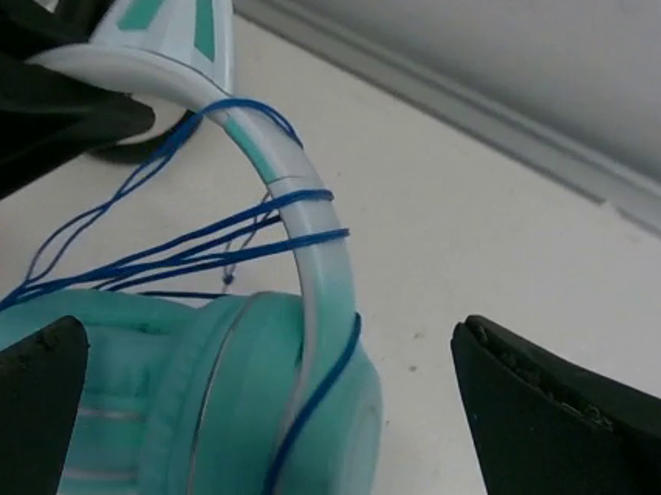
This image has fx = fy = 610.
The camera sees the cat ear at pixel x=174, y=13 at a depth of 18 centimeters.
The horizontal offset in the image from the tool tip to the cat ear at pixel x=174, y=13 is 3 centimeters to the left.
